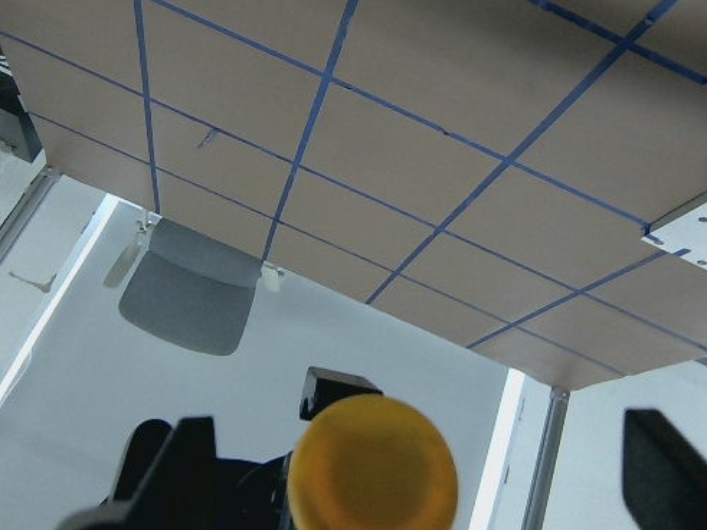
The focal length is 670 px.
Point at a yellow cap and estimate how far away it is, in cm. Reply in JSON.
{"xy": [370, 467], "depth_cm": 19.5}
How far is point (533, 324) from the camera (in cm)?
122.1
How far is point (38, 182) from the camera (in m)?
1.361
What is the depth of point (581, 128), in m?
0.713
